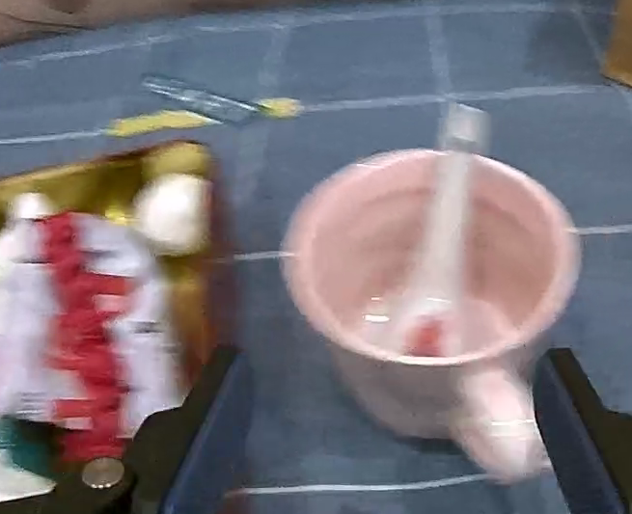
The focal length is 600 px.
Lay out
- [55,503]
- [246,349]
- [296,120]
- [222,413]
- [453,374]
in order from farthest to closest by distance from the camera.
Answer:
[296,120] > [246,349] > [453,374] > [222,413] > [55,503]

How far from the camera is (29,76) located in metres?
0.481

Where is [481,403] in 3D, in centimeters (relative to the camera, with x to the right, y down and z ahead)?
(4.8, 4.4, 16.5)

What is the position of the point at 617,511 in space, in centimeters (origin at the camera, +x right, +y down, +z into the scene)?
(4.0, 3.6, 6.8)

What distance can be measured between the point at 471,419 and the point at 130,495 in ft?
0.388

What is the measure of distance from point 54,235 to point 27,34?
393 mm

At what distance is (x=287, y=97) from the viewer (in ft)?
1.303

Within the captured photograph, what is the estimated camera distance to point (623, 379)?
8.86 inches

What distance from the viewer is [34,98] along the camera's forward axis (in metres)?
0.453

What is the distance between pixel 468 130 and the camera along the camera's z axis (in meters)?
0.214

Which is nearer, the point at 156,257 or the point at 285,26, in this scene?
the point at 156,257

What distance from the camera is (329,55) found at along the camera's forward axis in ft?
1.402

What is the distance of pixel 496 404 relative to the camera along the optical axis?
0.163 meters

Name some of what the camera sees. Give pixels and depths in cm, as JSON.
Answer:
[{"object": "spoon", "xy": [452, 198], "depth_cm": 22.1}, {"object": "pink mug", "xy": [432, 284], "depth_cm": 23.3}]

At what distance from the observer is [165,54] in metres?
0.464

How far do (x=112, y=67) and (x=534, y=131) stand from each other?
1.132ft

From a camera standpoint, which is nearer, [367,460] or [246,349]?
[367,460]

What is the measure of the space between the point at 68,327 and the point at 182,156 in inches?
4.34
